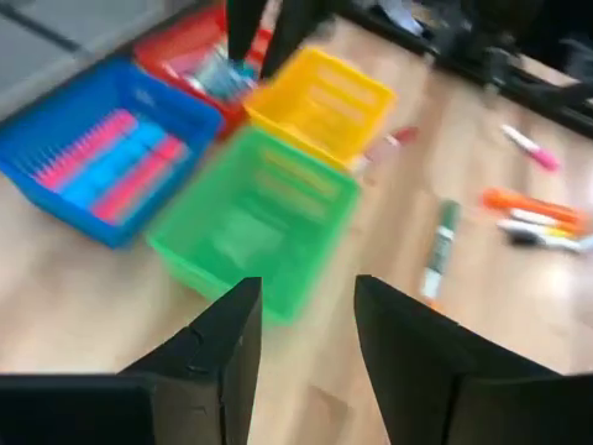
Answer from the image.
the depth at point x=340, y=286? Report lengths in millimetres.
355
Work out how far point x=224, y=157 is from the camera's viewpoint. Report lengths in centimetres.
33.6
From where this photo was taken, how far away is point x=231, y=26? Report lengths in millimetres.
258
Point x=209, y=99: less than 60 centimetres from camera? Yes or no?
Yes
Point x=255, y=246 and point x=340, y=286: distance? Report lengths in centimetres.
8.3
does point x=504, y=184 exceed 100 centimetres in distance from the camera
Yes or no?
No
